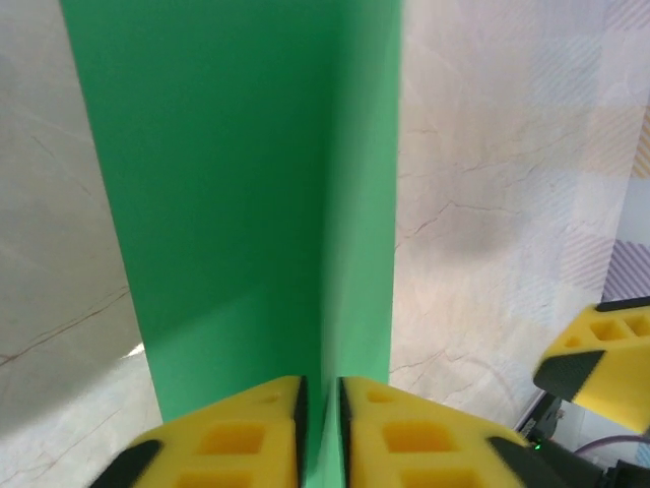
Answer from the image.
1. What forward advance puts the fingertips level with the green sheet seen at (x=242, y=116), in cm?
Approx. 3.9 centimetres.
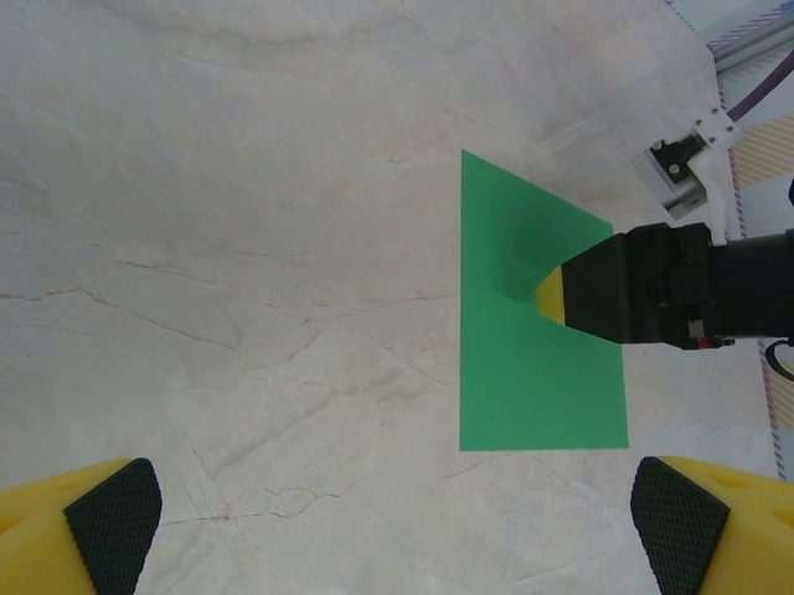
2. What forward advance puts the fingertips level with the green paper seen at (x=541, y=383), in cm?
Approx. 20.4 centimetres.
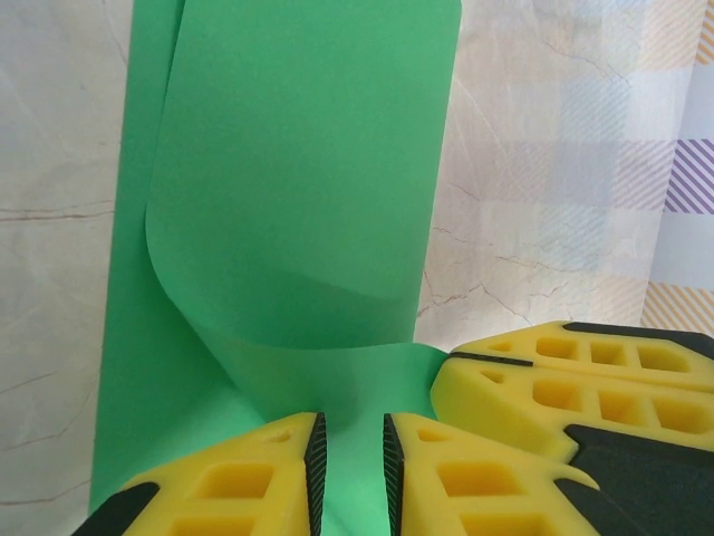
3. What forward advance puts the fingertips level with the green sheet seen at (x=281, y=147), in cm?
Approx. 3.6 centimetres.
